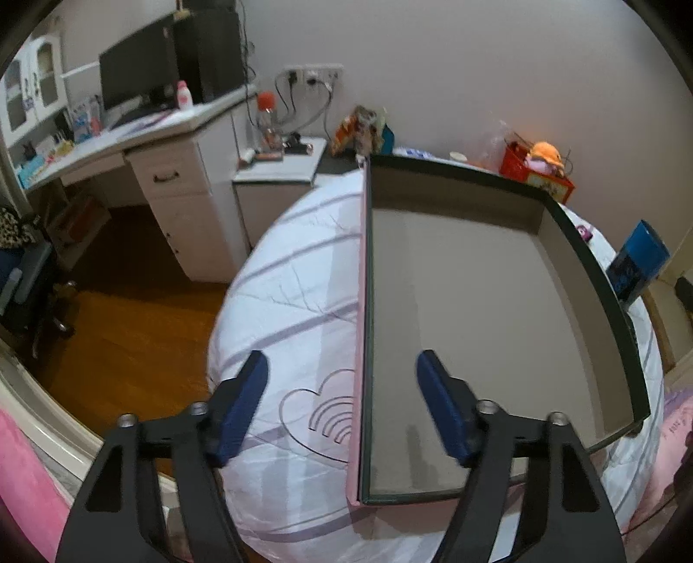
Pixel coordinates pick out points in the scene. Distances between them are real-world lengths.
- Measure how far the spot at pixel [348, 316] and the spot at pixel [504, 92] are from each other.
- Approx. 48.3 inches.
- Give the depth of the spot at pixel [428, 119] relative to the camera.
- Approx. 36.9 inches.
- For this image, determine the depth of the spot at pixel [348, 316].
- Approx. 7.5 inches.
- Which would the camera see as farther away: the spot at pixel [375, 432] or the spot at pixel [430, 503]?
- The spot at pixel [375, 432].
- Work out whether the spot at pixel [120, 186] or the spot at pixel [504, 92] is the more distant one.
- The spot at pixel [120, 186].
